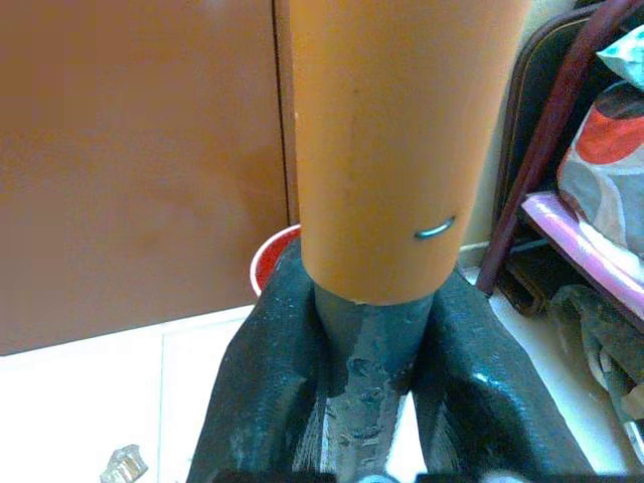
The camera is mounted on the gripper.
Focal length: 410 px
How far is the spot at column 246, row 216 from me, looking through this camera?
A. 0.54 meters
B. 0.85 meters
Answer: B
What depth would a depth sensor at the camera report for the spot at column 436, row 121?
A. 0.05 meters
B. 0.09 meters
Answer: A
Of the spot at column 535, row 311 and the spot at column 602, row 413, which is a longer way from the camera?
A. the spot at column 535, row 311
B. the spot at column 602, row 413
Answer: A
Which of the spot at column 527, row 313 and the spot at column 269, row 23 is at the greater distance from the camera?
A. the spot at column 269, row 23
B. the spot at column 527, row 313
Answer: B
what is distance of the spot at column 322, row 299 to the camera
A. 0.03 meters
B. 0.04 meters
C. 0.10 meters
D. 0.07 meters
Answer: D
